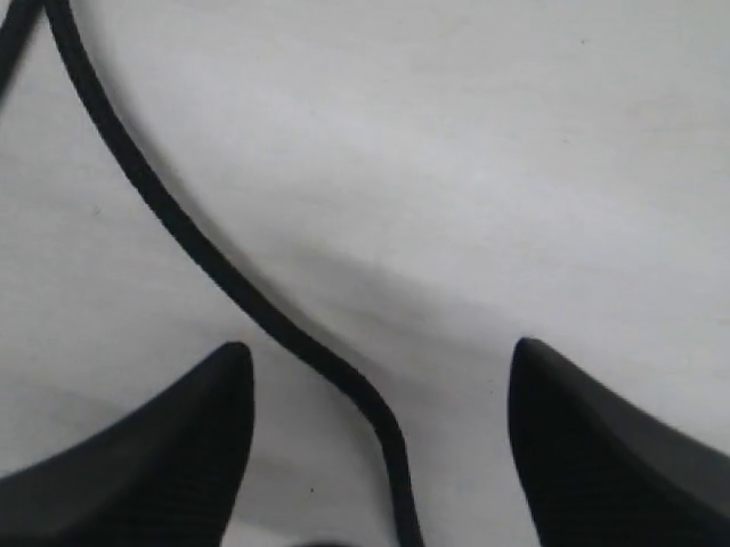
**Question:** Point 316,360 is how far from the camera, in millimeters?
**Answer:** 168 millimeters

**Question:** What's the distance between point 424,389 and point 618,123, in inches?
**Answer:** 4.0 inches

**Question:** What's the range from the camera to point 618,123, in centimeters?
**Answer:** 17.3 centimeters

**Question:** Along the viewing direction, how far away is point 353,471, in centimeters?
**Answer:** 17.3 centimeters

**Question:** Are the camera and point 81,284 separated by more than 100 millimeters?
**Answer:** yes

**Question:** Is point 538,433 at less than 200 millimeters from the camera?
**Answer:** yes

